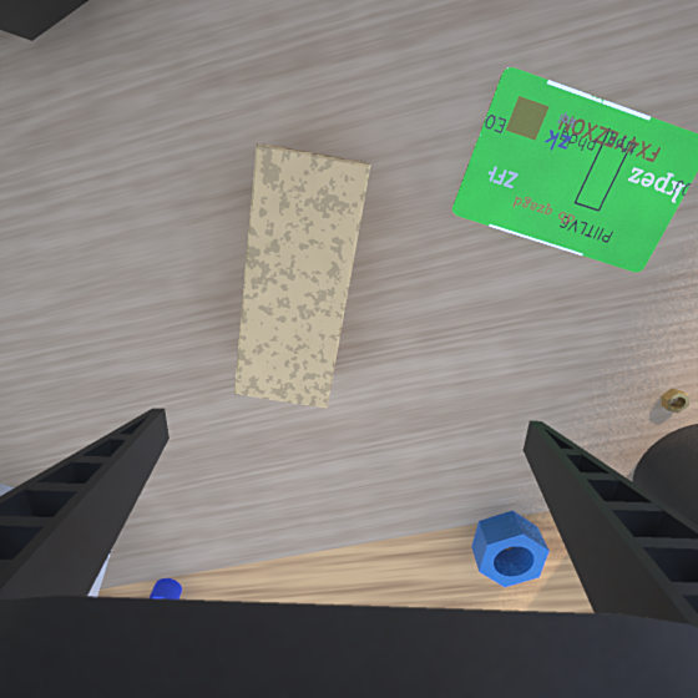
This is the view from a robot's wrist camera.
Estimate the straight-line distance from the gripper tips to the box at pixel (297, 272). Approximately 2.5 inches.
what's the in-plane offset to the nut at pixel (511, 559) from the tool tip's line Right by 3.4 inches, down by 5.2 inches.
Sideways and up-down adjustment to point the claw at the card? Right by 3.5 inches, up by 2.5 inches.
